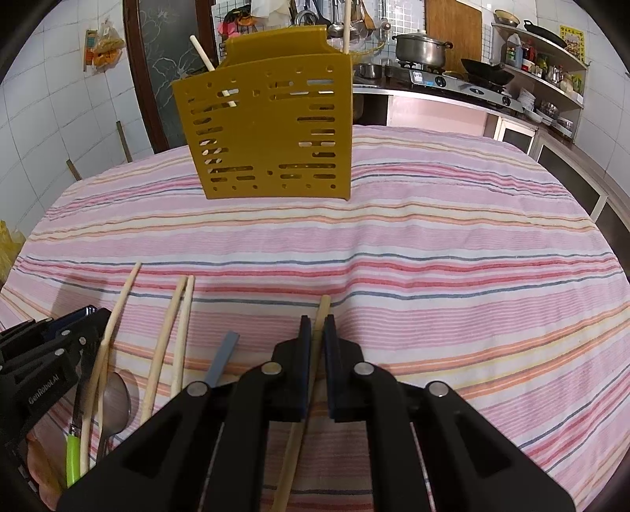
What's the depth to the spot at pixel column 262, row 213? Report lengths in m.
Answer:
0.201 metres.
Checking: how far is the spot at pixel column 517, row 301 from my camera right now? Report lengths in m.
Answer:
0.124 metres.
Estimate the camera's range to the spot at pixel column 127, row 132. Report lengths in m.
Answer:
1.168 metres.
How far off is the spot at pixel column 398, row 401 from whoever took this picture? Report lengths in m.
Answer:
0.061 metres.
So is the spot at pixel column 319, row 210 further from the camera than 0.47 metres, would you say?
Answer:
Nope.
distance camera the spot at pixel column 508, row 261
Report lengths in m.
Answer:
0.148 metres.
